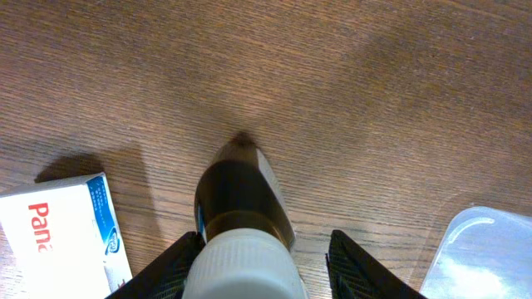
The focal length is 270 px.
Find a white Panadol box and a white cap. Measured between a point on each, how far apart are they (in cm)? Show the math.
White Panadol box: at (58, 217), depth ~ 14.0 cm
White cap: at (244, 269), depth ~ 6.3 cm
Offset in the image plane ~ 10.5 cm
Depth offset = 14.0 - 6.3 = 7.7 cm
Straight-line distance = sqrt(offset in the image plane**2 + depth offset**2) = sqrt(10.5**2 + 7.7**2) = 13.0 cm
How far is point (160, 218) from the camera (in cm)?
17.3
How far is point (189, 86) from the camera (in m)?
0.157
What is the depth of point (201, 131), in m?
0.162
